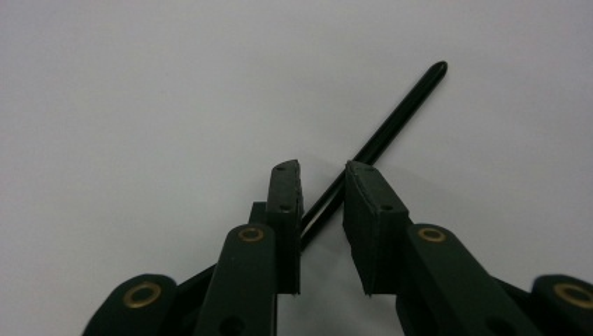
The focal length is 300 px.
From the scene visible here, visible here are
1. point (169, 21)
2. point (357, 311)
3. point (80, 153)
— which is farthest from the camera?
point (169, 21)

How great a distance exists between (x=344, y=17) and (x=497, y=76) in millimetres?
75

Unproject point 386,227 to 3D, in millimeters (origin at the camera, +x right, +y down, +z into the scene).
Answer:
(21, 14, 70)

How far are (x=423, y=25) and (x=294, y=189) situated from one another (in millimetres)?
115

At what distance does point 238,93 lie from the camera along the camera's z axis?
0.433 feet

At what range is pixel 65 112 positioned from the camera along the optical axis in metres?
0.130

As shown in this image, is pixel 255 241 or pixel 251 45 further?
pixel 251 45

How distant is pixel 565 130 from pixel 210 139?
0.480 feet

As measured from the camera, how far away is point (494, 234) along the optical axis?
0.109 metres

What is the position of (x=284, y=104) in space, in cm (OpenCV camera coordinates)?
(-0.4, -2.8, 13.0)

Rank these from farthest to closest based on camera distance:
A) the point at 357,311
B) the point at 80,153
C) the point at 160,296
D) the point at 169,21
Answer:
the point at 169,21
the point at 80,153
the point at 357,311
the point at 160,296

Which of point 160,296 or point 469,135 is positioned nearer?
point 160,296

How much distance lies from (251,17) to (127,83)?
0.065 metres

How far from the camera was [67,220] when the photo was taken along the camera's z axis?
0.369 feet

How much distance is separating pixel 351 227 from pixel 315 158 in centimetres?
4.0

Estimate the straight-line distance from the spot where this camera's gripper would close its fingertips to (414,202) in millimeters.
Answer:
36

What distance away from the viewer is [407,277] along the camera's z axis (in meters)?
0.068

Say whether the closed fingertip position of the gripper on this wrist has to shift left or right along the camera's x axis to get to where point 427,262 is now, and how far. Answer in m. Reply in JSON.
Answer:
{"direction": "right", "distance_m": 0.017}

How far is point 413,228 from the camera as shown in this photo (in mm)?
69

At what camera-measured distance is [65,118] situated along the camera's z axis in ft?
0.421

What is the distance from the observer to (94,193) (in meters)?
0.116

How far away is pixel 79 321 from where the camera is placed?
0.328 ft

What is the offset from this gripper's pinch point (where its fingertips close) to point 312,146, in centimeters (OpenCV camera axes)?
(-0.2, -1.7, 1.0)

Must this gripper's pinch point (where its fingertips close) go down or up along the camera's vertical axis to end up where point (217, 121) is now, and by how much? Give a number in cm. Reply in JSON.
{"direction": "up", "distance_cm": 2.8}

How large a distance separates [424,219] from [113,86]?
0.142m

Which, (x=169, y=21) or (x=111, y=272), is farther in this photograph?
(x=169, y=21)

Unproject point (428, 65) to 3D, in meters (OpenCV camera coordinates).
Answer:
(0.060, -0.047, 0.137)
